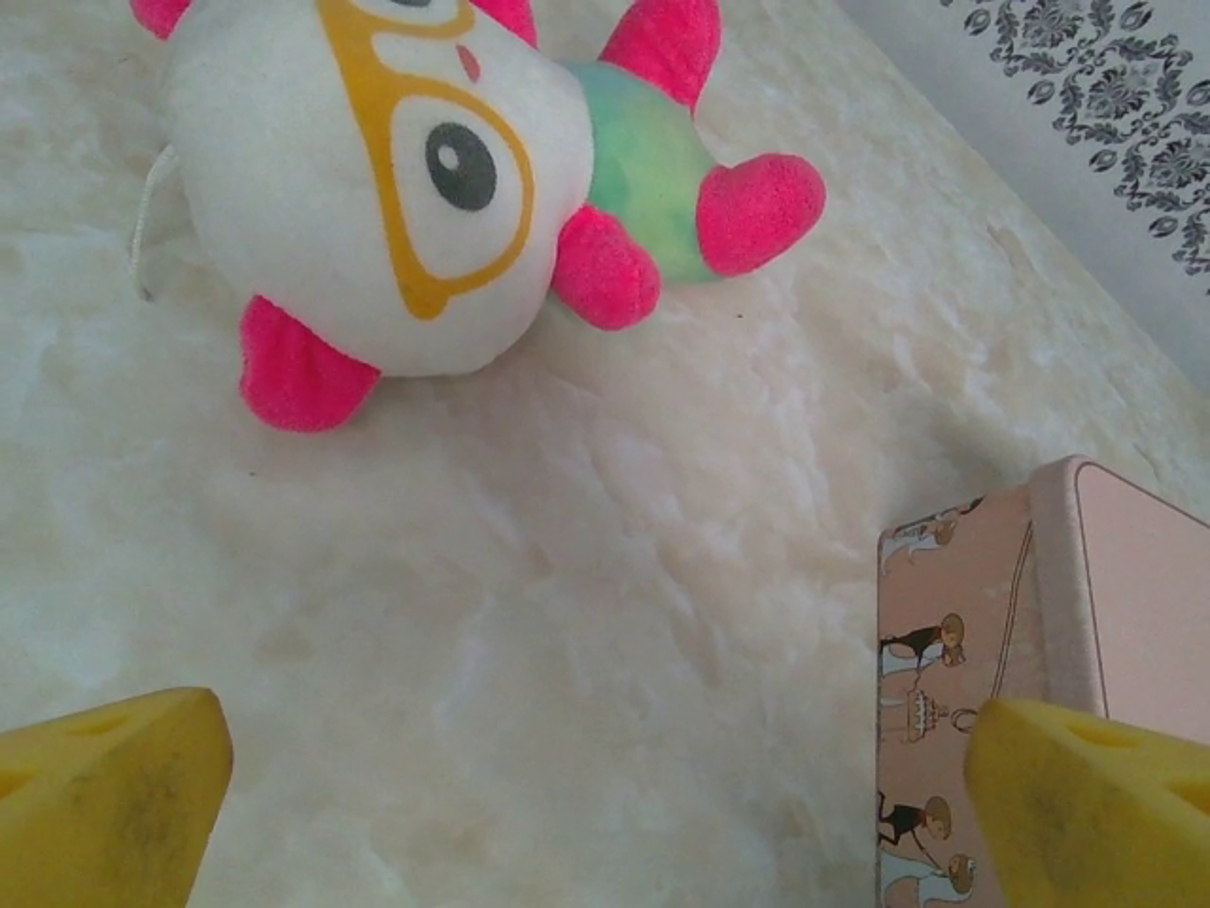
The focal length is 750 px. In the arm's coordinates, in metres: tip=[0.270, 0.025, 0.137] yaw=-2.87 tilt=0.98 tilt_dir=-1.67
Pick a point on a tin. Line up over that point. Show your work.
Tin: at (1135, 606)
Where the gripper would land: (364, 766)
Gap right in the picture ≈ 0.212 m
Gap up in the picture ≈ 0.049 m
Picture right, in the arm's axes = (cos(yaw), sin(yaw)) = (cos(-2.87), sin(-2.87)) = (-0.963, -0.268)
Picture up, in the arm's axes = (-sin(yaw), cos(yaw)) = (0.268, -0.963)
Move = gap right · picture right + gap up · picture up = 0.212 · (-0.963, -0.268) + 0.049 · (0.268, -0.963) = (-0.191, -0.104) m
Goal = tip + move = (0.270, 0.025) + (-0.191, -0.104) = (0.079, -0.079) m
Length of the move = √((-0.191)² + (-0.104)²) = 0.217 m
Lined up to begin with (within 0.02 m)? 0.217 ≥ 0.02, so no
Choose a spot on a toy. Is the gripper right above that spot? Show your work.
Toy: at (380, 171)
Where the gripper would land: (364, 766)
Gap right in the picture ≈ -0.031 m (measured parallel to the ground, though from here the point appears right of the landing spot)
Gap up in the picture ≈ 0.126 m
Picture right, in the arm's axes = (cos(yaw), sin(yaw)) = (cos(-2.87), sin(-2.87)) = (-0.963, -0.268)
Picture up, in the arm's axes = (-sin(yaw), cos(yaw)) = (0.268, -0.963)
Move = gap right · picture right + gap up · picture up = -0.031 · (-0.963, -0.268) + 0.126 · (0.268, -0.963) = (0.064, -0.113) m
Goal = tip + move = (0.270, 0.025) + (0.064, -0.113) = (0.334, -0.088) m
Length of the move = √(0.064² + (-0.113)²) = 0.130 m
Lined up (within 0.02 m)? 0.130 ≥ 0.02, so no
